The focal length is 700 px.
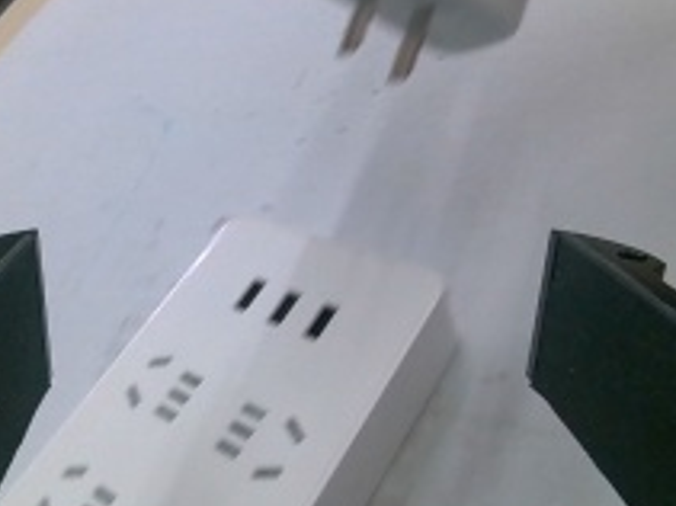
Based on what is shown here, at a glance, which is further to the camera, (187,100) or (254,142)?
(187,100)

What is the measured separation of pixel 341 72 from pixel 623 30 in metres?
0.122

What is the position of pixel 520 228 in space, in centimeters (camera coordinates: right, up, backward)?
(6.2, 0.8, -25.7)

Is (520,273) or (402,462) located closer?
(402,462)

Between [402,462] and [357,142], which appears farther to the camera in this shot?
[357,142]

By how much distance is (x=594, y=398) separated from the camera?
9.9 centimetres

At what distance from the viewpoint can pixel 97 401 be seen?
21.2 cm

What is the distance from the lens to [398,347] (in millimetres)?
200

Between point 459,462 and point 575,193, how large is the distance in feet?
0.359

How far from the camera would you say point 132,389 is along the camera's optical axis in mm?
211

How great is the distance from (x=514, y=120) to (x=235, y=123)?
0.131m

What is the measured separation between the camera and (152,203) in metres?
0.319

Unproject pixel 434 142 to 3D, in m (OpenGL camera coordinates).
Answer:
(0.038, 0.045, -0.298)

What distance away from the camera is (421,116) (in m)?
0.311

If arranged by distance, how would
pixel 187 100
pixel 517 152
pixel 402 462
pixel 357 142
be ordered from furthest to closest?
pixel 187 100 → pixel 357 142 → pixel 517 152 → pixel 402 462

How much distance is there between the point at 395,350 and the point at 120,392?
0.087m

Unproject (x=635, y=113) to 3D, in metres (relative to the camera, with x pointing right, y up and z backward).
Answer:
(0.109, 0.052, -0.281)

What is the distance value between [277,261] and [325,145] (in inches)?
3.83

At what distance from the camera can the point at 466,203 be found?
10.66 inches

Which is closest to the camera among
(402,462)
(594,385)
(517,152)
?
(594,385)

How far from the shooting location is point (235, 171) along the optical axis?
1.045 feet

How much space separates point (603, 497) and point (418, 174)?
5.54 inches

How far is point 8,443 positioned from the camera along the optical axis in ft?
0.279
